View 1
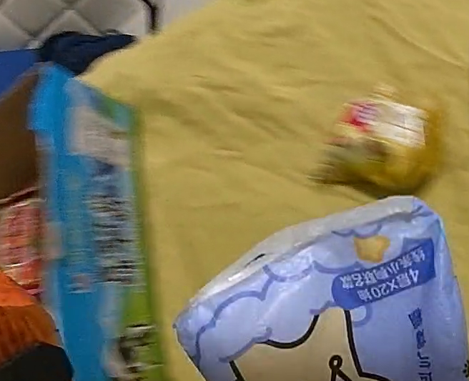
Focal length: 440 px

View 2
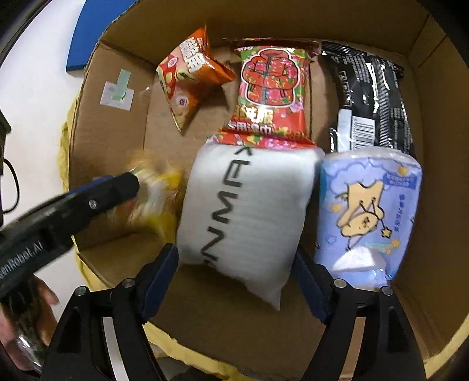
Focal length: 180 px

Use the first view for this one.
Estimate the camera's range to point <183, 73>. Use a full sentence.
The z-distance from the camera to point <183, 73> is 15 in.

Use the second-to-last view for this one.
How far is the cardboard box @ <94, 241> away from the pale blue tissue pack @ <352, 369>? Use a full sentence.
A straight line from the cardboard box @ <94, 241> to the pale blue tissue pack @ <352, 369> would be 10 in long.

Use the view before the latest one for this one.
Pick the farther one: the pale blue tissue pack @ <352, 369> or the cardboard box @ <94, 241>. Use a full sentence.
Between the pale blue tissue pack @ <352, 369> and the cardboard box @ <94, 241>, the one lying at greater depth is the cardboard box.

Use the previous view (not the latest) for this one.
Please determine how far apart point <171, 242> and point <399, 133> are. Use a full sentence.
The Euclidean distance from point <171, 242> to point <399, 133> measures 7 in.

